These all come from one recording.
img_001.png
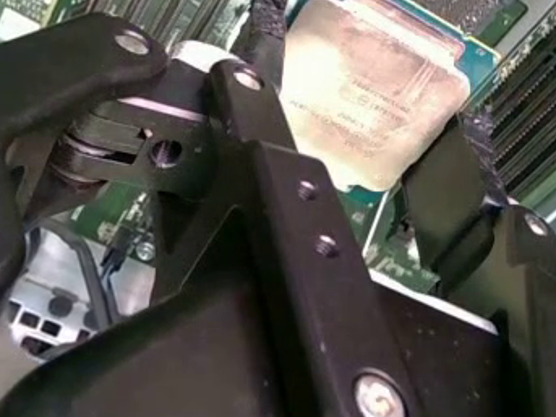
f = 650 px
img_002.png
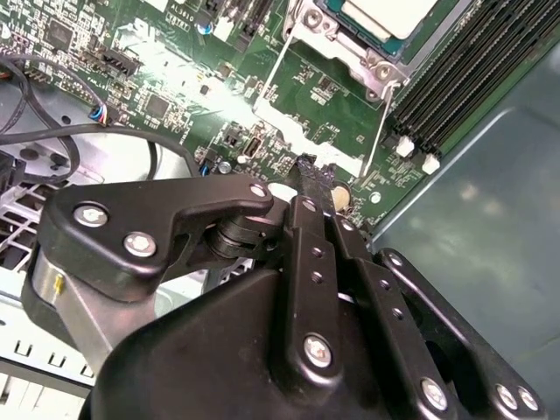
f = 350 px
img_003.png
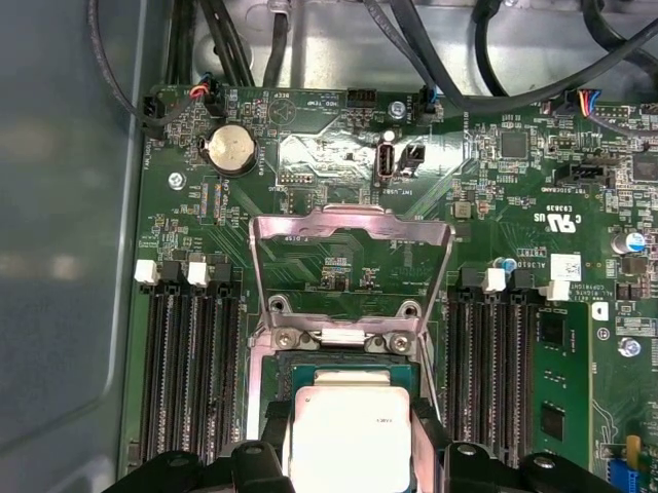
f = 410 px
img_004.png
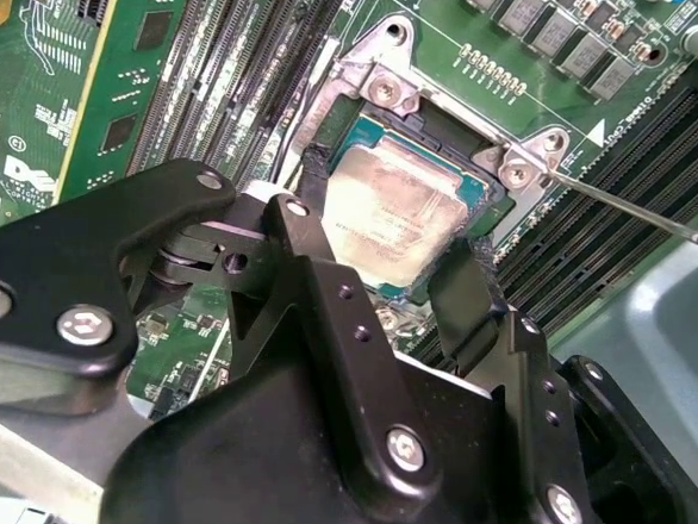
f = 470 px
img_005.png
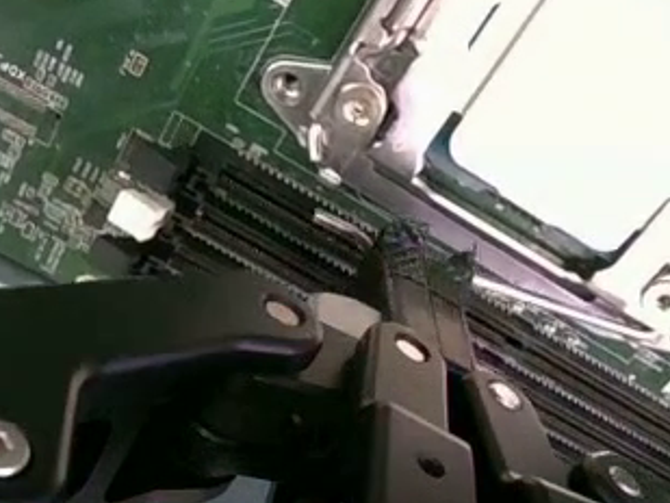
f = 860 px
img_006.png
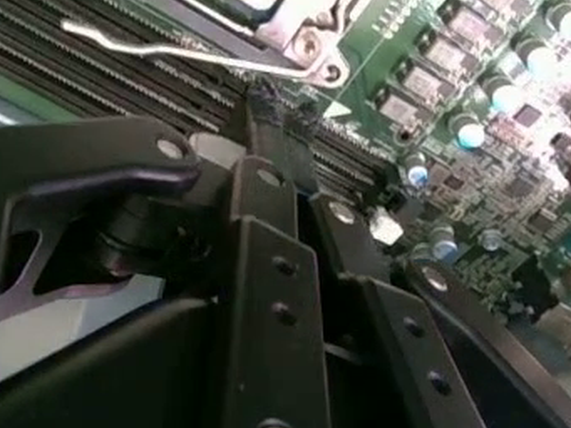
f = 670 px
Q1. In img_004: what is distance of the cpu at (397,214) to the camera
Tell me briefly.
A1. The depth is 14.6cm.

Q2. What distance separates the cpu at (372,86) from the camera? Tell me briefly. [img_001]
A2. Maybe 14.0cm.

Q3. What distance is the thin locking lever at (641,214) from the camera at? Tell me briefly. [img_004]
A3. It's roughly 10.6cm from the lens.

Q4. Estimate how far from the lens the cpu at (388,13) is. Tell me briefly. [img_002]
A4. Looks like 16.5cm.

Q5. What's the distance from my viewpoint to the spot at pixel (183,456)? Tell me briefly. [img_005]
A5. Its depth is about 10.5cm.

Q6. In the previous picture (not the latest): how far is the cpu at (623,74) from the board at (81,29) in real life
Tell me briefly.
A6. The distance is about 9.4cm.

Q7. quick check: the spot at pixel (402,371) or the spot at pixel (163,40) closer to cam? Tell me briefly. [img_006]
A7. The spot at pixel (402,371), I think.

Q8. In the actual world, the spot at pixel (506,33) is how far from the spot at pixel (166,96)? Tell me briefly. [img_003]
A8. Roughly 16.3cm in a straight line.

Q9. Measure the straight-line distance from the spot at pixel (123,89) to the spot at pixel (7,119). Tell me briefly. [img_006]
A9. ~3.8cm

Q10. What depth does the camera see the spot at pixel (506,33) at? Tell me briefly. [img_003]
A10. It's about 19.6cm away.

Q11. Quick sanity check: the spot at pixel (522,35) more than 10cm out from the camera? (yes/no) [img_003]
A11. Yes

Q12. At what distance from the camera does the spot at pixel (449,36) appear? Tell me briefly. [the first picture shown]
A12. It's roughly 13.9cm from the lens.

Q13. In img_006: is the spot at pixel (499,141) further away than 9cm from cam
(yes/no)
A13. Yes

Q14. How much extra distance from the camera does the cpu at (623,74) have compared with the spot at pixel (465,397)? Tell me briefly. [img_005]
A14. It's 2.5cm deeper.

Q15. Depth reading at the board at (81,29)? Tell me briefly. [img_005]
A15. Maybe 15.8cm.

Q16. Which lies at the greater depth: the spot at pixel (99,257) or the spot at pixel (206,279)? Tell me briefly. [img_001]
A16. The spot at pixel (99,257), I'd say.

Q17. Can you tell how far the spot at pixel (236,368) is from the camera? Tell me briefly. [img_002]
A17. 6.0cm or so.

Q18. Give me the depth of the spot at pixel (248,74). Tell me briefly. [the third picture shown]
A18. The depth is 19.3cm.

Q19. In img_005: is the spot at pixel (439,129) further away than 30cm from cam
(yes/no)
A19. No

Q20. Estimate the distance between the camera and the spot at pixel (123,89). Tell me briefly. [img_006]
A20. I'd estimate 19.7cm.

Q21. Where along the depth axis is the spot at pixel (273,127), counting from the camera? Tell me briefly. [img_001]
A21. Around 10.1cm.

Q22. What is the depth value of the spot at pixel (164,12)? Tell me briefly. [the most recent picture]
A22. That's 18.7cm.

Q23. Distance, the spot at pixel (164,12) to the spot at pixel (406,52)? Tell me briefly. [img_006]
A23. Close to 7.1cm.

